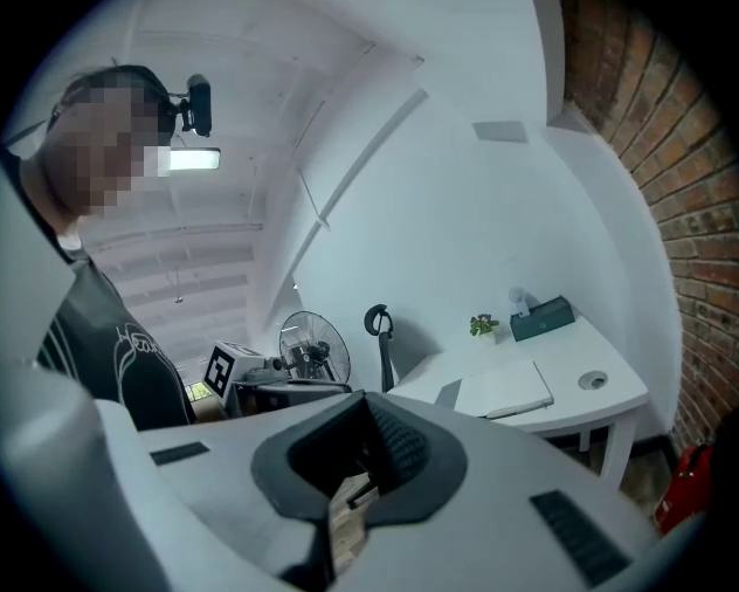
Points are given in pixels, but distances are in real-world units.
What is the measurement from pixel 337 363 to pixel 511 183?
1.728 m

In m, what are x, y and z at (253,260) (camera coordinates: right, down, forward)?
(-2.512, -0.781, 3.387)

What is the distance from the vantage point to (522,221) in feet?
1.875

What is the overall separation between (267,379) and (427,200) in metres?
0.999

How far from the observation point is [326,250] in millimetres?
1547

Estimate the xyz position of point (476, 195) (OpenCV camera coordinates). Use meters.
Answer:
(0.491, -0.462, 0.679)

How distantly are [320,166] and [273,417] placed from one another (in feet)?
5.901

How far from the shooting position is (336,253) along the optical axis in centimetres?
145.8

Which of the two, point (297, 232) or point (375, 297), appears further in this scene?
point (297, 232)

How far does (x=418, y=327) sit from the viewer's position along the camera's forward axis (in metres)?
1.030

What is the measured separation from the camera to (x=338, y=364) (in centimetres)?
154.4

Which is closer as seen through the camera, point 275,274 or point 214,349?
point 214,349

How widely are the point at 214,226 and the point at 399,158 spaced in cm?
278.9

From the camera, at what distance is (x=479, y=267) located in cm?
73.8

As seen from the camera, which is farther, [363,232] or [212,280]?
[212,280]

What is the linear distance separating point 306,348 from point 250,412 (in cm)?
136.7

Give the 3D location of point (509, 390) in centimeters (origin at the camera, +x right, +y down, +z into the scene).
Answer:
(33.6, 22.5, 32.7)

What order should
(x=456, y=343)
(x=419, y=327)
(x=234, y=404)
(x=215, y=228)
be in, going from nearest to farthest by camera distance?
(x=234, y=404), (x=456, y=343), (x=419, y=327), (x=215, y=228)

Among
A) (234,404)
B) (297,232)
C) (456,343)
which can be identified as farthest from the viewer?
(297,232)

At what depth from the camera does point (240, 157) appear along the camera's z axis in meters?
1.494

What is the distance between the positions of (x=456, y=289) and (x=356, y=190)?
979 millimetres

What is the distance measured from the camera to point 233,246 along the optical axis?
9.890 feet

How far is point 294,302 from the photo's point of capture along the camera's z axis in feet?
8.157
